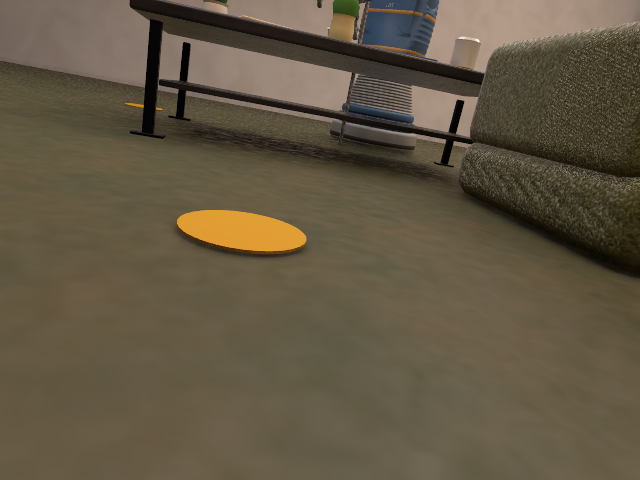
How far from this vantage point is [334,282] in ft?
2.160

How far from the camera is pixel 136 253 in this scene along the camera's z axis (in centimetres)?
62.4

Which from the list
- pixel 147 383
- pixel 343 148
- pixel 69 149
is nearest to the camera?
pixel 147 383

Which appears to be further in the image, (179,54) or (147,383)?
(179,54)

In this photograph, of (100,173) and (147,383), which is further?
(100,173)

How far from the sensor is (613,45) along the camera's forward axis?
110.1 cm

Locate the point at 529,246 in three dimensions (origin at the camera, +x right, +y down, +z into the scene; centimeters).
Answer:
(50.9, 1.6, 112.5)

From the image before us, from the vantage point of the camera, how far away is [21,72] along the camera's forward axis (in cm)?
390.4

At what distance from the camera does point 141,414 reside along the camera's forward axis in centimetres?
33.8

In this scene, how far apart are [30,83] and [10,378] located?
3.300 metres

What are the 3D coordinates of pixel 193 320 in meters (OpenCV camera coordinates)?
(-0.132, 0.084, 0.482)

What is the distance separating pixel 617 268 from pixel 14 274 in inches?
46.17

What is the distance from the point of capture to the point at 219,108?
4298mm

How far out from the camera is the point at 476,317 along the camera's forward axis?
63.3cm

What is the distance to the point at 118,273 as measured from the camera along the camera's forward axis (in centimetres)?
55.5

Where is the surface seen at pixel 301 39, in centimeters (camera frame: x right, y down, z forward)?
(-6.8, -74.1, 171.2)

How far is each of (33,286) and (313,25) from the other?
581.2 cm

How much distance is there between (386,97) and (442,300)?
2.527 metres

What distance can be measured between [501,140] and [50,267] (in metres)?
1.389

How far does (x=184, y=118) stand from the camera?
2.552 m

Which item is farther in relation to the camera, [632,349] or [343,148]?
[343,148]

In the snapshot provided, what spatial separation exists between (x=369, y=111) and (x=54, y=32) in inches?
169.58

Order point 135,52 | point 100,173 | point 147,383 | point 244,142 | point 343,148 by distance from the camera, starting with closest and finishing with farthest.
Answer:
point 147,383, point 100,173, point 244,142, point 343,148, point 135,52
